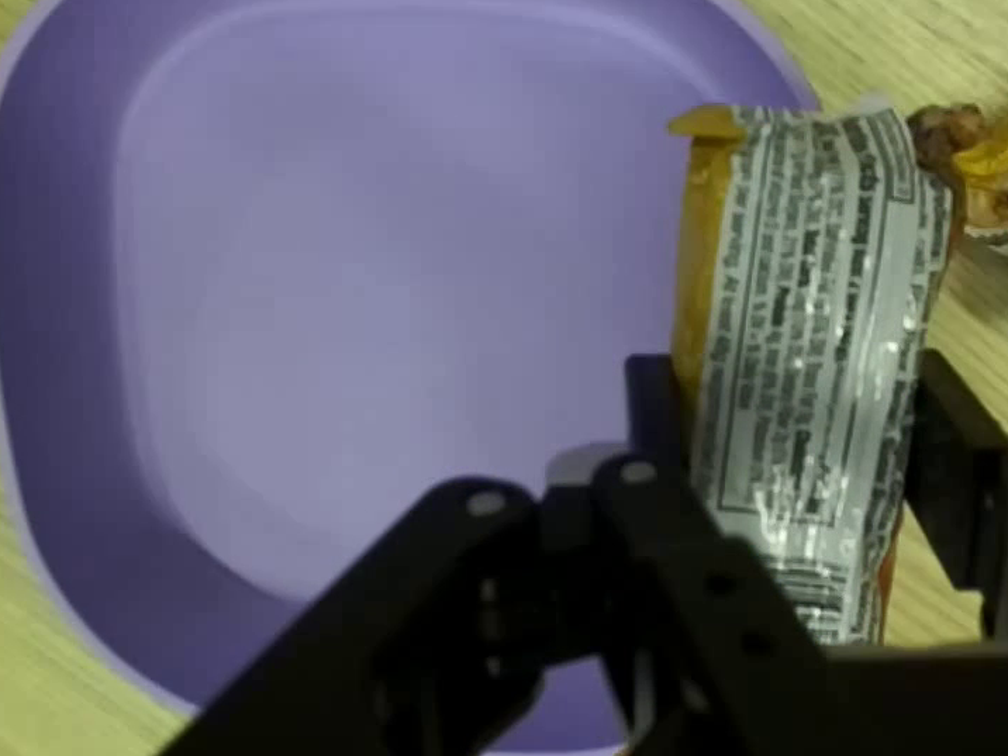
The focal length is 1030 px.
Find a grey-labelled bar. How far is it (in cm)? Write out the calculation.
Location: (814, 278)
Edges: (675, 375), (917, 374)
Span in the image = √((917 − 675)² + (375 − 374)²) = 242 px
True span ≈ 3.6 cm
Distance = focal length × true span ÷ span in the image = 1030 × 3.6 ÷ 242 = 15.3 cm
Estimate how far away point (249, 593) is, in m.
0.26
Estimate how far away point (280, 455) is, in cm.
25.7
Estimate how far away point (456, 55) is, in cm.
23.0
